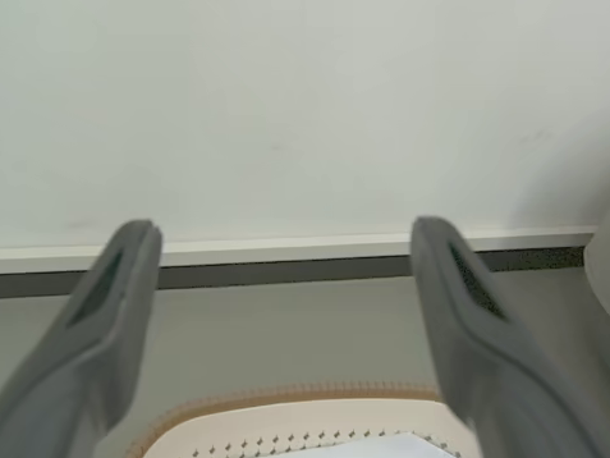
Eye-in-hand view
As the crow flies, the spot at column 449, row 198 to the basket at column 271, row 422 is 369 millimetres.
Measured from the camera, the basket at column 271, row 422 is 490 millimetres away.
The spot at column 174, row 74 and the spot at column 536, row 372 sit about 522 millimetres from each other.
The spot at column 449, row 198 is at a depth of 743 millimetres.
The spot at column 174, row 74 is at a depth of 553 millimetres.
